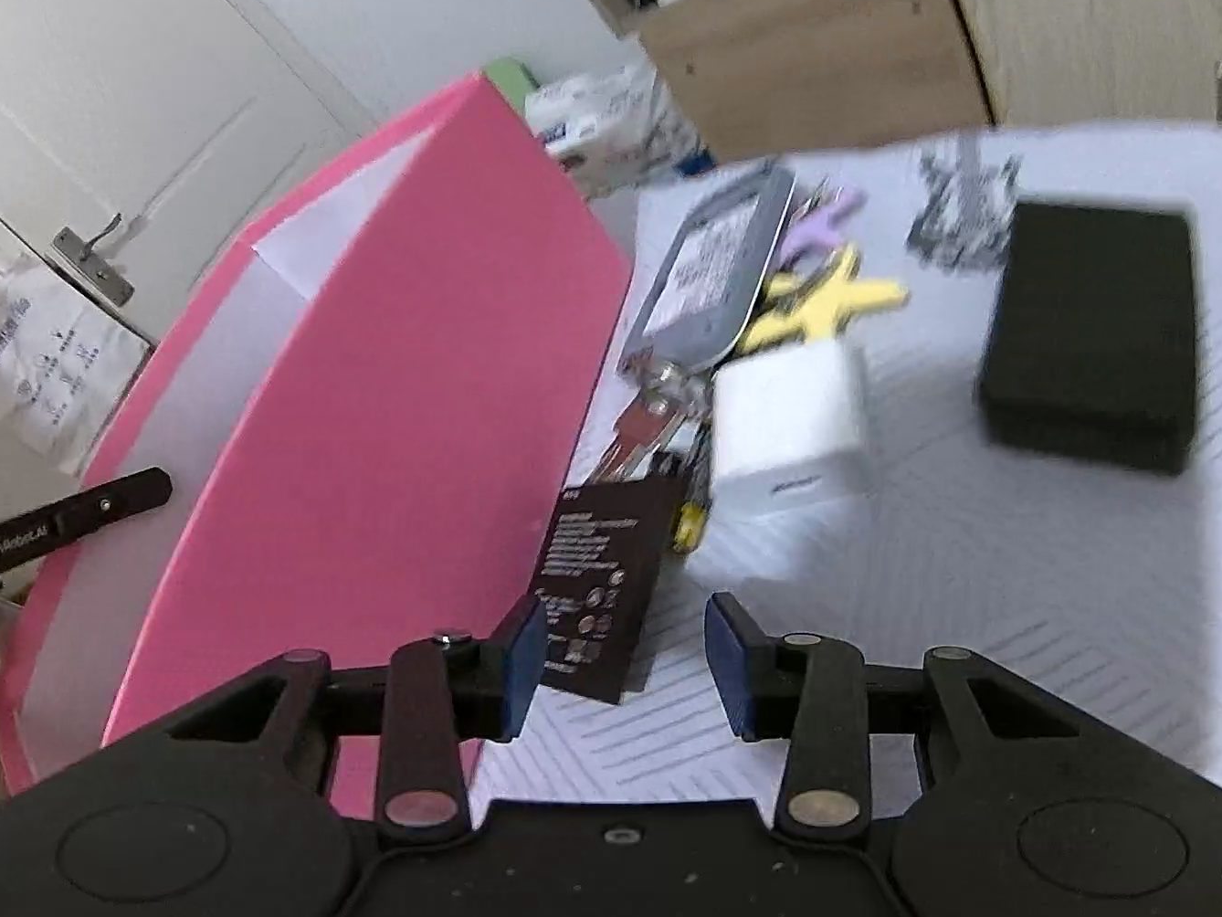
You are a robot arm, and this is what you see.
Query: Which side border of the image, right or left, has more space between it and the black box at x=1090, y=338?
[a] right
[b] left
Result: b
Query: In a 1x2 grid whose cells are indexed by increasing x, which cell contains the yellow clip, column 1 or column 0?
[a] column 1
[b] column 0
Result: a
